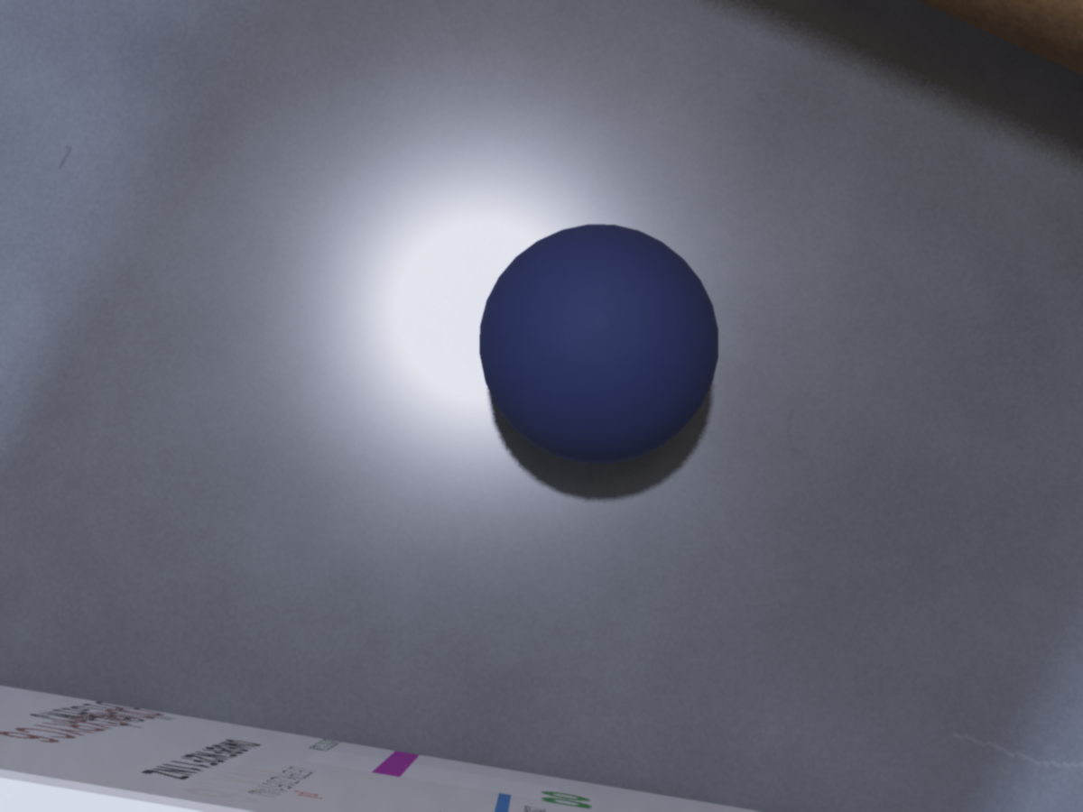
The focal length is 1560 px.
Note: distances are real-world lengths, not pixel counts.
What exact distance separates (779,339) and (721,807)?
0.271ft

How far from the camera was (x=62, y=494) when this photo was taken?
0.276 meters

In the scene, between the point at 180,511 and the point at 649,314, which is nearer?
the point at 649,314

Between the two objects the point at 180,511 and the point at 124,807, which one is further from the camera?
the point at 180,511

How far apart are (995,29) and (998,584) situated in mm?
101

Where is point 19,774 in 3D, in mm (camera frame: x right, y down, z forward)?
(-59, 42, 175)

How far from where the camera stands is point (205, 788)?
18.6 centimetres

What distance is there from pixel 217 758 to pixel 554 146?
0.127m

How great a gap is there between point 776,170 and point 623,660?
0.304ft

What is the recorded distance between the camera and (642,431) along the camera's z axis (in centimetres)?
24.7

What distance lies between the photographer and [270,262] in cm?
28.2

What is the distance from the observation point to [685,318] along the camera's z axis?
0.245m

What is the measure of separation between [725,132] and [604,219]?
0.091ft

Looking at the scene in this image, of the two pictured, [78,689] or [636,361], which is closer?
[636,361]

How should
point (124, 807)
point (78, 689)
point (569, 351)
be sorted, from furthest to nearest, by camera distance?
point (78, 689), point (569, 351), point (124, 807)

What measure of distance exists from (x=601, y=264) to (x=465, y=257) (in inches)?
1.78

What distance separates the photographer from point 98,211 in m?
0.283

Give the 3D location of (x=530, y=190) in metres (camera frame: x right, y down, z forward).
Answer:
(-0.002, -0.039, 0.284)

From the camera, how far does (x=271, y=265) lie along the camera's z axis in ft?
0.924

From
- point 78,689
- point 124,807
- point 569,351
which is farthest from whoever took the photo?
point 78,689

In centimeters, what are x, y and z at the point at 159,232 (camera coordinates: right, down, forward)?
(-6.9, -3.2, 28.2)

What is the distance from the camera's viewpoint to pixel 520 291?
0.246 meters

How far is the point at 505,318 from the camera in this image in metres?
0.247
